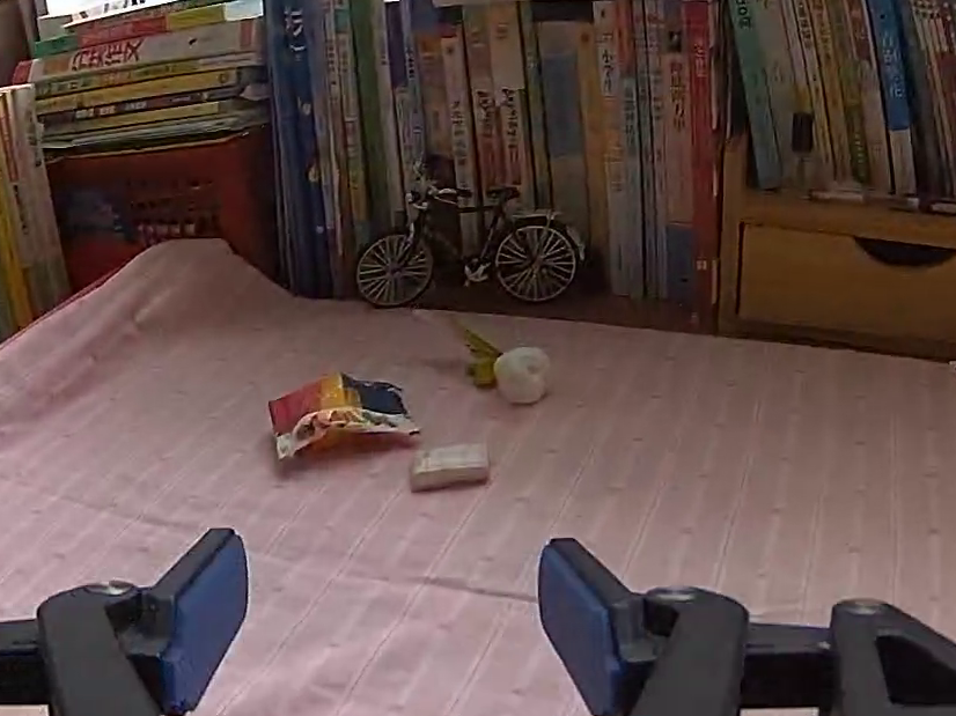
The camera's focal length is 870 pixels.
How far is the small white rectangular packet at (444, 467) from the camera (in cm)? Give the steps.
Real size: about 4.3 cm
Edges: (410, 472), (489, 461)
Size in the image = sqrt((489 - 410)^2 + (472 - 461)^2) = 80 px
Distance = focal length * real size / size in the image = 870 * 4.3 / 80 = 46.8 cm
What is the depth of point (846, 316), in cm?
54.2
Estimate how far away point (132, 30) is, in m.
0.69
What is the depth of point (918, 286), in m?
0.51
